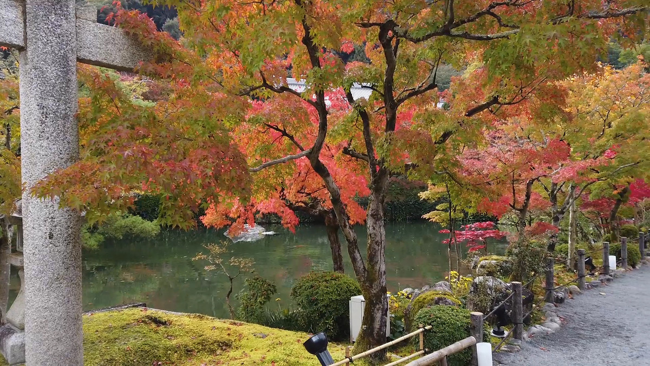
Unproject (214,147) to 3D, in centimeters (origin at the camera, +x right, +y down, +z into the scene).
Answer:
(-75, -24, 282)

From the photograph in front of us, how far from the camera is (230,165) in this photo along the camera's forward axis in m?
2.90

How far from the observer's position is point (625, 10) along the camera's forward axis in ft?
9.44

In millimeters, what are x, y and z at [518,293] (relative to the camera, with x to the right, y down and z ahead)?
(2276, 1298, 4914)

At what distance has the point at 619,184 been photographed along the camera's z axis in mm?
8719

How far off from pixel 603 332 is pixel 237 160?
4996 millimetres

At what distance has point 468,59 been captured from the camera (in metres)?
5.37

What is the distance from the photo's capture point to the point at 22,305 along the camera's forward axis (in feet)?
11.7

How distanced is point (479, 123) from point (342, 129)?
1499 mm

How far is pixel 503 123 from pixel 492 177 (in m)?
2.68

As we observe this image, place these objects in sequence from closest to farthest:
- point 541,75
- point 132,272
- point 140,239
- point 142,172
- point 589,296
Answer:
point 142,172 < point 541,75 < point 589,296 < point 132,272 < point 140,239

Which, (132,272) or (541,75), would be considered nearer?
(541,75)

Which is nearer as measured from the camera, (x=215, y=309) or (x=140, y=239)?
(x=215, y=309)

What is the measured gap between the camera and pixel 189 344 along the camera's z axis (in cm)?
427

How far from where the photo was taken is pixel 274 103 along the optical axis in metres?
4.80

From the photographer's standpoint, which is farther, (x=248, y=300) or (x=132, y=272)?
(x=132, y=272)

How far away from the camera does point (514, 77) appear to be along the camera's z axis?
11.7 feet

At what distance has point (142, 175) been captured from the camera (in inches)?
93.4

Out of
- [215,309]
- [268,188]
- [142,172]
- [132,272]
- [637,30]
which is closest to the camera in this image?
[142,172]

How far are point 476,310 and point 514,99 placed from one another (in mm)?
2551

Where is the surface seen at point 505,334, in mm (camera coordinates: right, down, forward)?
(2168, 1814, 5020)

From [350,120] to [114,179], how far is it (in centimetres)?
284

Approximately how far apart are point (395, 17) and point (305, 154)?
1.53 metres
